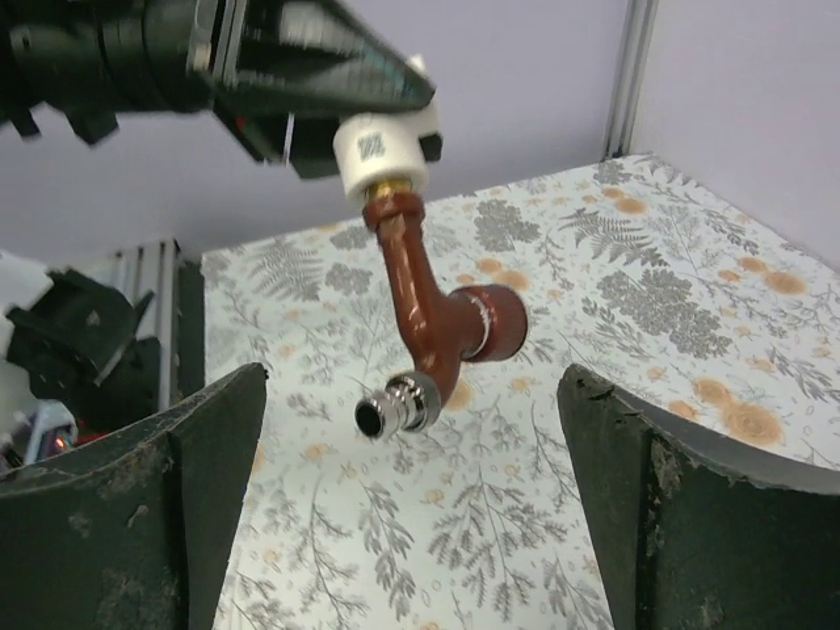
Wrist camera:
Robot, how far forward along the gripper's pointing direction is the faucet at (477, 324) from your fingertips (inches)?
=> approx. 2.1 inches
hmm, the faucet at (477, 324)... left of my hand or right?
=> right
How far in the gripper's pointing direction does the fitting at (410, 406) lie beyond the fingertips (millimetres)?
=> approx. 11 millimetres
